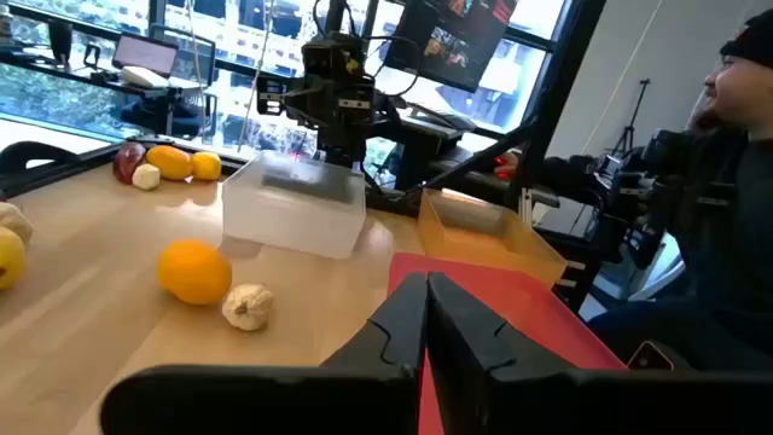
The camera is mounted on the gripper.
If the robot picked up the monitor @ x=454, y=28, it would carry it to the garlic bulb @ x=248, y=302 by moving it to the left in the frame.
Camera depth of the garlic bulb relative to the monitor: closer.
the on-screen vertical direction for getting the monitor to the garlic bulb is down
